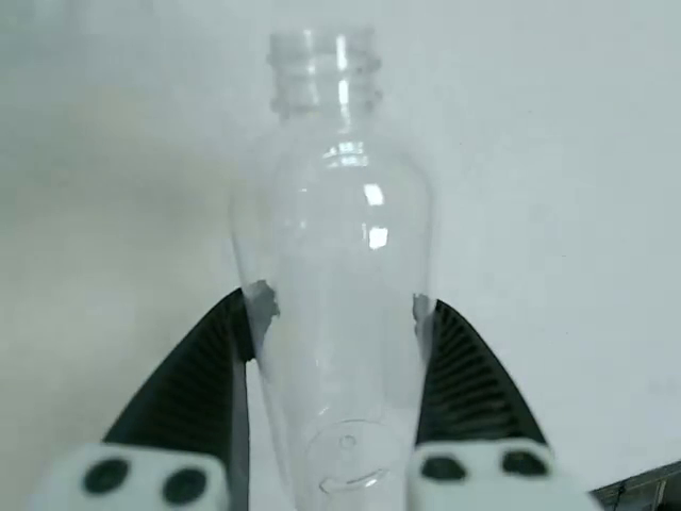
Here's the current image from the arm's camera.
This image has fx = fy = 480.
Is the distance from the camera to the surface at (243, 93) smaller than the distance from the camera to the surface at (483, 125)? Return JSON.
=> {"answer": true}
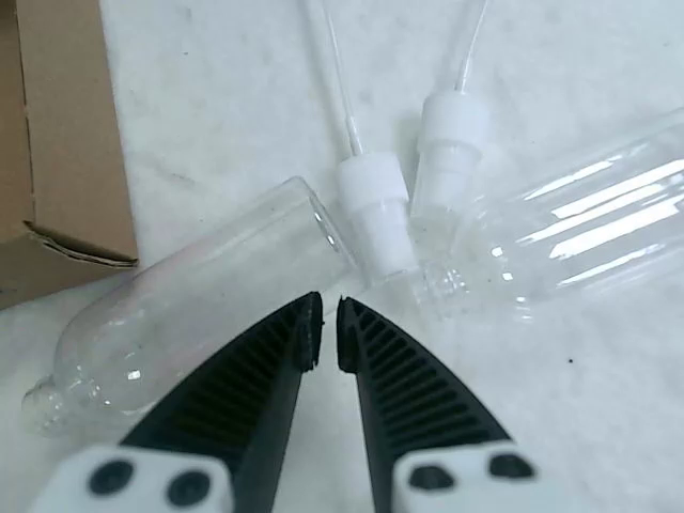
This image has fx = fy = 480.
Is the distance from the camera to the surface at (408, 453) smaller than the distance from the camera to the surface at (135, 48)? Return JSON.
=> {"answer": true}
